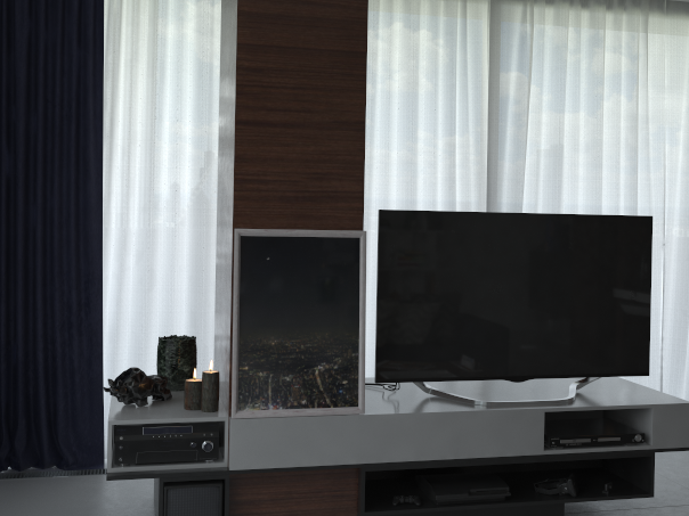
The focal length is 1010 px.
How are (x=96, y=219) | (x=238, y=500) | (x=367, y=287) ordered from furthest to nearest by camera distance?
(x=367, y=287)
(x=96, y=219)
(x=238, y=500)

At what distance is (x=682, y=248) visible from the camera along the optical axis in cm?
580

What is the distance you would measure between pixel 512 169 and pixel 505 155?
0.30 ft

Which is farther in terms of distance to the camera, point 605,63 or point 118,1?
point 605,63

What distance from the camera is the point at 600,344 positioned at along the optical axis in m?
4.28

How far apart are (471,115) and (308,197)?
77.9 inches

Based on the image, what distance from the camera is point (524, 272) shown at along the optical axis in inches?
165

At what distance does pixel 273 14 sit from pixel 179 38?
1525 mm

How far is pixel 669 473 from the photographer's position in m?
4.99

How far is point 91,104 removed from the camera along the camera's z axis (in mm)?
5040

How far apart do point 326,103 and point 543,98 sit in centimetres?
216

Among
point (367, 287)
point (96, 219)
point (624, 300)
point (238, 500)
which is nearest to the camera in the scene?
point (238, 500)

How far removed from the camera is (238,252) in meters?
3.80

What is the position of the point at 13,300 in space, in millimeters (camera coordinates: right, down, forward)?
(-1600, 201, 5082)

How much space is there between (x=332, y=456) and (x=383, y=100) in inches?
89.2

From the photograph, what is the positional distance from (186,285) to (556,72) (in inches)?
92.3

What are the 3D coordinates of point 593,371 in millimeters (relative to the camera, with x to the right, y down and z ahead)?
(1072, 492, 4281)

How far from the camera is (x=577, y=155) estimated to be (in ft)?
18.5

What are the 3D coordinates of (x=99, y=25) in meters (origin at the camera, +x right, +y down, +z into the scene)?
(-1.20, -1.15, 5.06)

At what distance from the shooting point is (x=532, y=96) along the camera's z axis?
560cm

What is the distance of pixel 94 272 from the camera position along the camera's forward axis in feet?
16.7

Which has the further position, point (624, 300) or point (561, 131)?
point (561, 131)

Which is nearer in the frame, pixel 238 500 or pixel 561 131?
pixel 238 500
